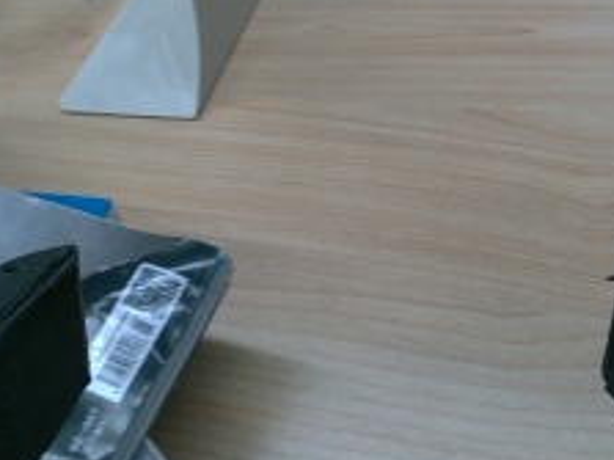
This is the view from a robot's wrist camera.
Find the depth of the spot at (x=601, y=337). [centimetres] 19.2 cm.
The spot at (x=15, y=455) and the spot at (x=81, y=224): distance, in centimetres? 12.2 cm.
I want to know how far the spot at (x=23, y=455) is from the camera. [centimetres] 7.2 cm.
what depth is the spot at (x=607, y=312) at
[centimetres] 19.7 cm.
Going by depth from the camera, is the spot at (x=144, y=23) the nearer one relative to the spot at (x=81, y=224)? Yes or no? No.
